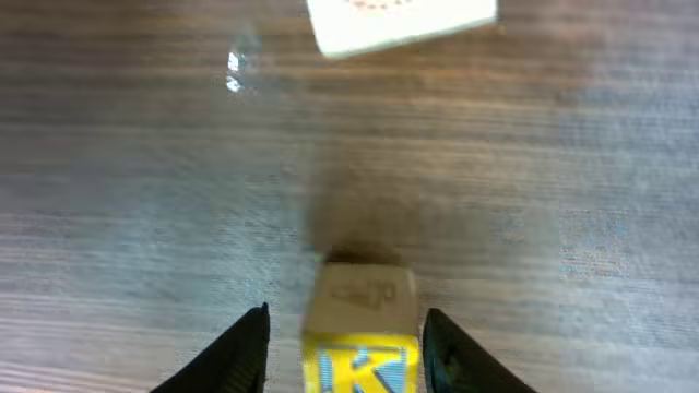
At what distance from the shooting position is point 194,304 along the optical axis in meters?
0.128

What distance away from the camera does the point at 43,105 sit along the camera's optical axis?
4.09 inches

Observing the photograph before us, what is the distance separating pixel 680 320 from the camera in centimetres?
11.1

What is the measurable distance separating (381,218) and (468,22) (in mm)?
57

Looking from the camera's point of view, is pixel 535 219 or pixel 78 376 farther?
pixel 78 376

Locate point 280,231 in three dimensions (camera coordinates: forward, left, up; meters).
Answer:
(0.113, 0.021, -0.012)

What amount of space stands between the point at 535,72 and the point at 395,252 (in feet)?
0.206

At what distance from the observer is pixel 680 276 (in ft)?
0.345

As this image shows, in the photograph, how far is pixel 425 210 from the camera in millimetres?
105

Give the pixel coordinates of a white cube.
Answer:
(399, 22)

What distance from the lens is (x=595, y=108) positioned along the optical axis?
0.294 feet

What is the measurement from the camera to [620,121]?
9.0 centimetres

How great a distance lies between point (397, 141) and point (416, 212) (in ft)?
0.074

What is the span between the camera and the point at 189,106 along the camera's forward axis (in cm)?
10.0

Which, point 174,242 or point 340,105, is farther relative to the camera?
point 174,242

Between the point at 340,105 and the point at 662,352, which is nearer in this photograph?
the point at 340,105

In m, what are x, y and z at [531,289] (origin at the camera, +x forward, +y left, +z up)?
(0.112, -0.059, -0.030)

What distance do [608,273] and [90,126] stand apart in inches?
6.43
